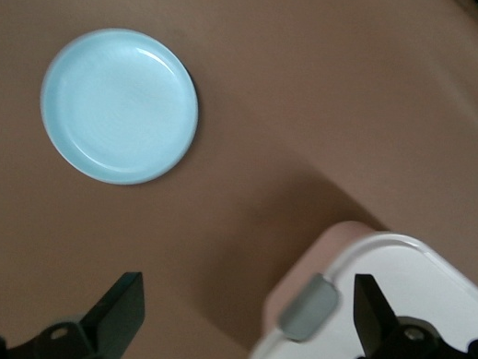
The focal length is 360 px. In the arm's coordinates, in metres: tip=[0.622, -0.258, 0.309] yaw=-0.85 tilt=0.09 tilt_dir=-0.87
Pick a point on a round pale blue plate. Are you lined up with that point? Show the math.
Round pale blue plate: at (119, 107)
Going straight down, the gripper lands at: (242, 184)
Gap right in the image: about -0.153 m
Gap up in the image: about 0.103 m
Image right, in the arm's axes = (cos(yaw), sin(yaw)) = (cos(-0.85), sin(-0.85)) = (0.660, -0.751)
Image up, in the arm's axes = (-sin(yaw), cos(yaw)) = (0.751, 0.660)
Move = gap right * image right + gap up * image up = -0.153 * (0.660, -0.751) + 0.103 * (0.751, 0.660) = (-0.024, 0.183) m
New position = tip + move = (0.622, -0.258) + (-0.024, 0.183) = (0.598, -0.075) m
Distance to move = sqrt((-0.024)^2 + 0.183^2) = 0.185 m
Lined up (within 0.02 m)? 0.185 >= 0.02, so no
